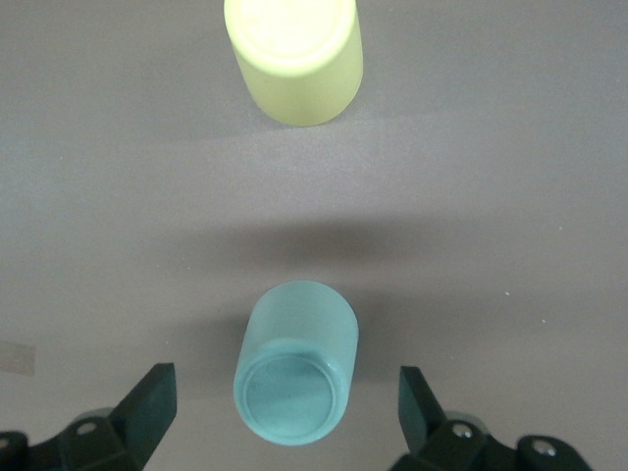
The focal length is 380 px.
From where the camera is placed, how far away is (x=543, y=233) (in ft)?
0.811

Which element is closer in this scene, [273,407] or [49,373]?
[273,407]

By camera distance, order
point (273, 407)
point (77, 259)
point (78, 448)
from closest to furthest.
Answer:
point (78, 448)
point (273, 407)
point (77, 259)

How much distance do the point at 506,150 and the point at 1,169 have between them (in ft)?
1.109

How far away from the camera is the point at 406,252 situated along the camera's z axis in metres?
0.253

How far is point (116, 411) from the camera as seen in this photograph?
0.115m

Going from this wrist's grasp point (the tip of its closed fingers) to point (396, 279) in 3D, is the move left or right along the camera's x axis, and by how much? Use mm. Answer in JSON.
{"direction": "right", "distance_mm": 65}

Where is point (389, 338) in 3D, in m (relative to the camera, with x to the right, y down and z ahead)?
(0.050, 0.070, 0.261)

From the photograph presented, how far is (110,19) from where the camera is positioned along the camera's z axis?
0.243m

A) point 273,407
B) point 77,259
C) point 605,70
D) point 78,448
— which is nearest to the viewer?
point 78,448

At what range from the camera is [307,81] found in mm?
178

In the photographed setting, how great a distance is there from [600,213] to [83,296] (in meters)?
0.354

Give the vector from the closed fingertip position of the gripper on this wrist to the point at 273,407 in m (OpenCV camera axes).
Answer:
(-0.010, 0.022, 0.017)

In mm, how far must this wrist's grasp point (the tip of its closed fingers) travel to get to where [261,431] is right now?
43

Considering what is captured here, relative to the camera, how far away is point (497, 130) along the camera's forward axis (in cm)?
24.1

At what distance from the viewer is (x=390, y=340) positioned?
261mm

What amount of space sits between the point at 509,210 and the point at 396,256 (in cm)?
7.9

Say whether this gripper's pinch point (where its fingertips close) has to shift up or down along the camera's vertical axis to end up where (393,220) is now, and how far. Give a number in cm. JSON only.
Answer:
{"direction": "up", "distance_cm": 7.1}

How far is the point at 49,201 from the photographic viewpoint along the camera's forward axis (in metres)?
0.259

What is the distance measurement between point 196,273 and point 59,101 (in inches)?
5.74

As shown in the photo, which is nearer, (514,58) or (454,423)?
(454,423)

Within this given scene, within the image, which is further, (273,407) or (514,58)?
(514,58)

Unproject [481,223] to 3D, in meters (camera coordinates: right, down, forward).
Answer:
(0.108, -0.009, 0.248)

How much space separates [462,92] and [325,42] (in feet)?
0.384

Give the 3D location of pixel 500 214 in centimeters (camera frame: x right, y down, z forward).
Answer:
(12.1, -1.5, 24.7)

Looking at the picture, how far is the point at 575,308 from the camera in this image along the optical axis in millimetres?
253

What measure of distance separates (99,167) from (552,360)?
0.336 m
